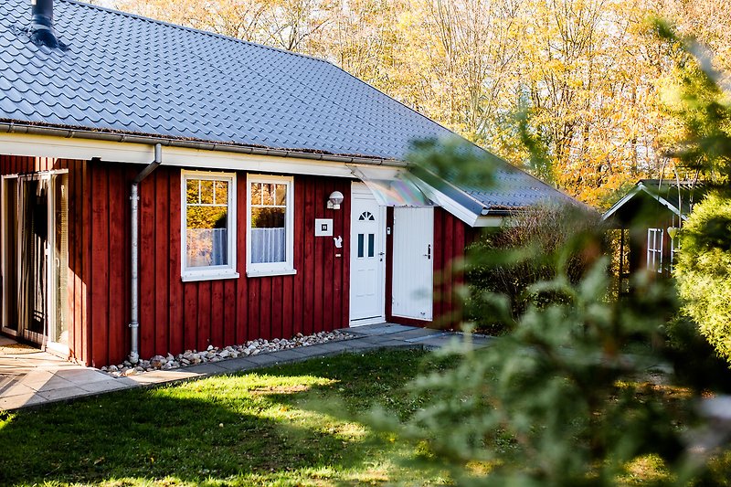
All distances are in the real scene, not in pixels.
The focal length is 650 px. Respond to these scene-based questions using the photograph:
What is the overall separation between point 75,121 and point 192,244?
7.87 ft

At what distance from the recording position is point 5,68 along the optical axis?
8547 mm

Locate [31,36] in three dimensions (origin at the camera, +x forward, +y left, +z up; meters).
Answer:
(9.99, 5.17, 3.21)

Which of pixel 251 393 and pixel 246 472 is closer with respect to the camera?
pixel 246 472

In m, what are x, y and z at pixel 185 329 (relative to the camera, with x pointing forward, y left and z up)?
(9.19, 2.57, -1.22)

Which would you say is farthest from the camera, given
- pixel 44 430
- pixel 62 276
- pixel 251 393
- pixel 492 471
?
pixel 62 276

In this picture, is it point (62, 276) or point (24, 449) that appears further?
point (62, 276)

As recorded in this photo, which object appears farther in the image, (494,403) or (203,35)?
(203,35)

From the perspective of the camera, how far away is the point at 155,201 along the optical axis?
884 centimetres

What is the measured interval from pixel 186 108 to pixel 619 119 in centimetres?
1145

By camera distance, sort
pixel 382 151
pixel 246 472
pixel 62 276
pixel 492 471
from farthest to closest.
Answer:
pixel 382 151
pixel 62 276
pixel 246 472
pixel 492 471

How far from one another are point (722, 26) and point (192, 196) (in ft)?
41.6

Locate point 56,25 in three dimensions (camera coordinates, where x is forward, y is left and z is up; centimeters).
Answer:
(1098, 526, 372)

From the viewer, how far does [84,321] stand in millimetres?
8258

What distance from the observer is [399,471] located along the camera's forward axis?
1.00 metres

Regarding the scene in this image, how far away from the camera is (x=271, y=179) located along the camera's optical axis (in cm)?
1046

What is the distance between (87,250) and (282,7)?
72.7ft

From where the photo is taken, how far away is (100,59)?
10.4 meters

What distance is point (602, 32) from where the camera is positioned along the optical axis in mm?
18234

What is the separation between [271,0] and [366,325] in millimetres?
19910

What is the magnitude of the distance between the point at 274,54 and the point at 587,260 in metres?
15.3

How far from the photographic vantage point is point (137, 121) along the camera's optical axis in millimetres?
8664

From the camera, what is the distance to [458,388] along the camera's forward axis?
1021 mm
